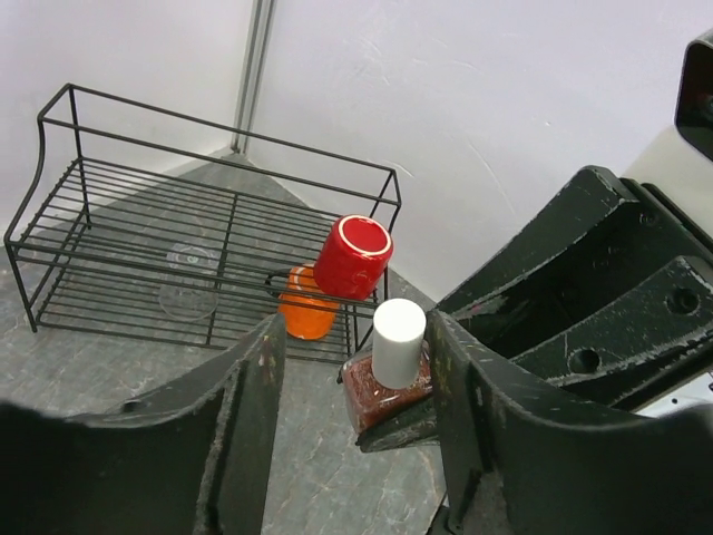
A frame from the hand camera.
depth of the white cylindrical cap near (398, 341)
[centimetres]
12.3
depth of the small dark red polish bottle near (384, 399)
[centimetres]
14.8
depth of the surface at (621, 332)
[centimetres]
13.2
